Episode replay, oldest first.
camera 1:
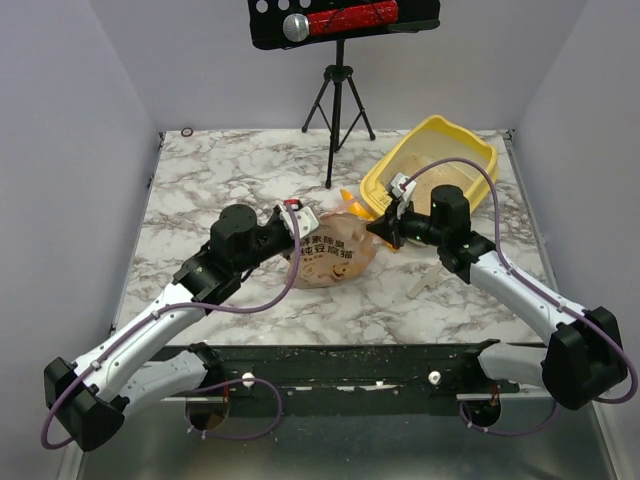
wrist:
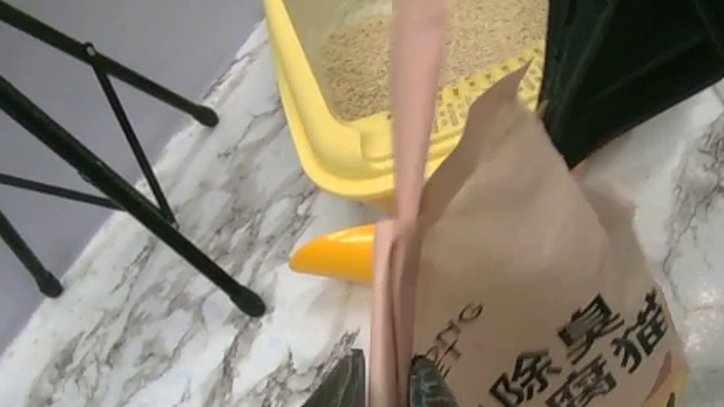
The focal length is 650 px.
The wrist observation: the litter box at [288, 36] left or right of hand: left
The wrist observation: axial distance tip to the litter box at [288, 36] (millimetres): 360
